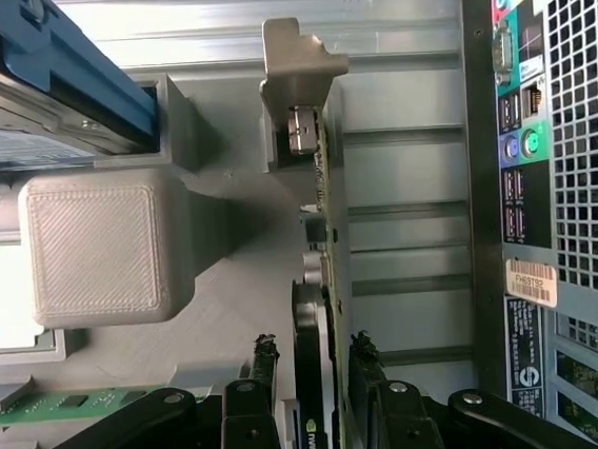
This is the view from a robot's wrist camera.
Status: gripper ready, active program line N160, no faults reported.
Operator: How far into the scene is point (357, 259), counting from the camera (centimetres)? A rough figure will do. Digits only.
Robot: 22
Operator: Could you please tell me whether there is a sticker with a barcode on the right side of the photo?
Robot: Yes, there is a barcode sticker on the right side.
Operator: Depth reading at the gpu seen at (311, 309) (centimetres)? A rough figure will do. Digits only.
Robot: 14
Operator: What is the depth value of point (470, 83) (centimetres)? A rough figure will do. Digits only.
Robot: 21
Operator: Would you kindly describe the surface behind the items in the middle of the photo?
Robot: It is a plain grey surface, with raised ridges running across the part on the right.
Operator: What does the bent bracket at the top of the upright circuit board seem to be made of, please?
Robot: It seems to be made of metal.
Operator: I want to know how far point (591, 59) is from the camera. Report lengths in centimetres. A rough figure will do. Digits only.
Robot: 15
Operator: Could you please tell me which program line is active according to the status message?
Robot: The active program line is N160.
